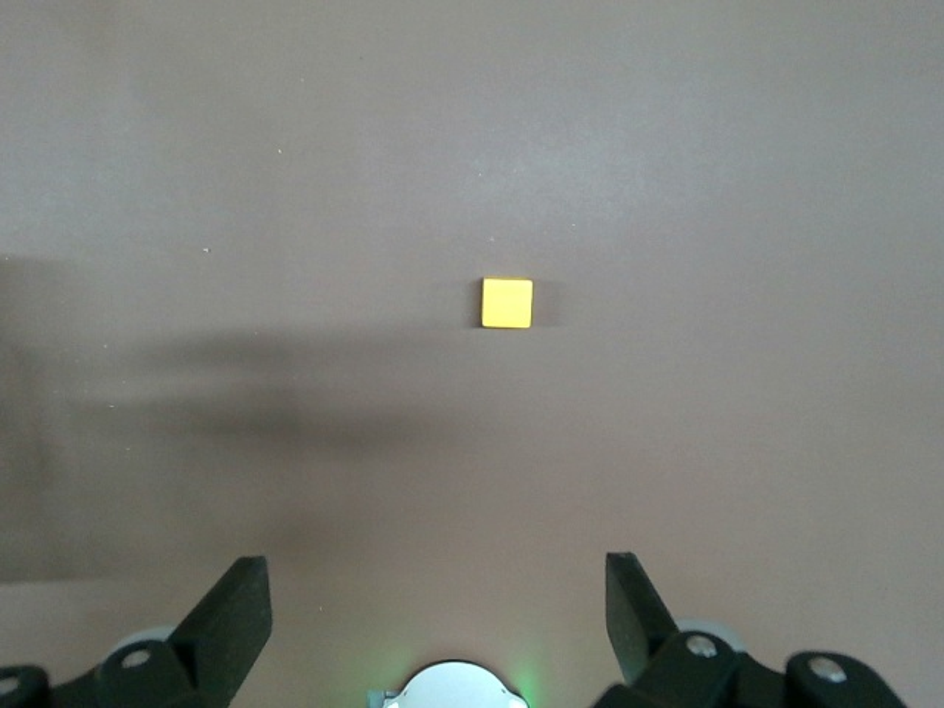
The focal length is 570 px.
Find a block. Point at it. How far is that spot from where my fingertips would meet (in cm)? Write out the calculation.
Where the fingertips would meet: pixel (438, 564), depth ≈ 16.4 cm
Block: pixel (506, 301), depth ≈ 60.8 cm
Ahead = object depth - fingertip depth = 60.8 - 16.4 = 44.4 cm
Right of the fingertips ≈ 4.4 cm
Down from the fingertips ≈ -11.8 cm
Total distance = √(ahead² + right² + down²) = √(44.4² + 4.4² + (-11.8)²) = 46.2 cm
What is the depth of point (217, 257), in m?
0.630
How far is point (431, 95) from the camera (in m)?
0.598
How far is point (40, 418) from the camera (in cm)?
66.5
